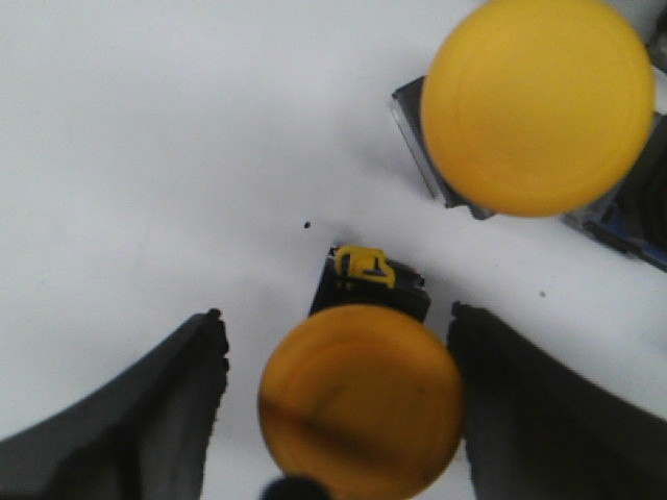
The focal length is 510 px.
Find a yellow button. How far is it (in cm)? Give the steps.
Location: (362, 393)
Edge pixels: (258, 402), (462, 402)
Size in pixels = 462 - 258 = 204 px
Physical size: about 3.8 cm
Depth = focal length * physical size / size in pixels = 510 * 3.8 / 204 = 9.5 cm
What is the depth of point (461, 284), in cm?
16.7
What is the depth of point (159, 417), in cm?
8.3
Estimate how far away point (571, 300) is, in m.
0.17
